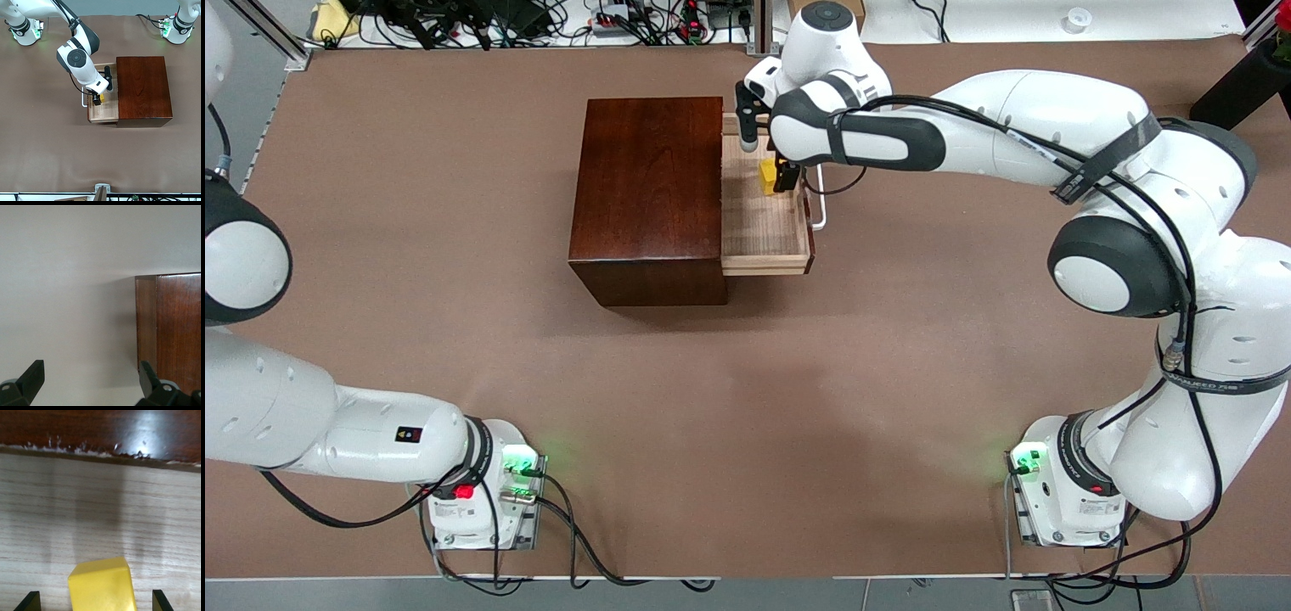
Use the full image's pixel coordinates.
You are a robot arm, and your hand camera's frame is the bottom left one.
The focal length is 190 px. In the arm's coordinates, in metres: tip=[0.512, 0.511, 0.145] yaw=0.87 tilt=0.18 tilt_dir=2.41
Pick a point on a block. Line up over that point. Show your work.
Block: at (104, 596)
Going straight down, the gripper lands at: (96, 593)
Gap right in the image ≈ 0.007 m
Gap up in the image ≈ 0.003 m
Image right, in the arm's axes = (cos(yaw), sin(yaw)) = (cos(0.87), sin(0.87)) = (0.645, 0.764)
Image up, in the arm's axes = (-sin(yaw), cos(yaw)) = (-0.764, 0.645)
Move = gap right × image right + gap up × image up = 0.007 × (0.645, 0.764) + 0.003 × (-0.764, 0.645) = (0.002, 0.007) m
Target = tip + move = (0.512, 0.511) + (0.002, 0.007) = (0.514, 0.518) m
Distance to move = √(0.002² + 0.007²) = 0.007 m
Lined up before the move (within 0.02 m)? 0.007 < 0.02, so yes
